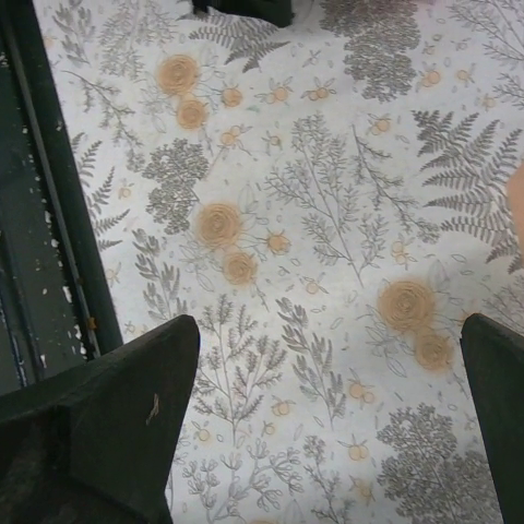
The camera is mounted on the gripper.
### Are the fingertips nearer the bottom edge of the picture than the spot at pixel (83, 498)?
no

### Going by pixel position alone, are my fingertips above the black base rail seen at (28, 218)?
no

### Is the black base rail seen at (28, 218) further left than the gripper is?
yes

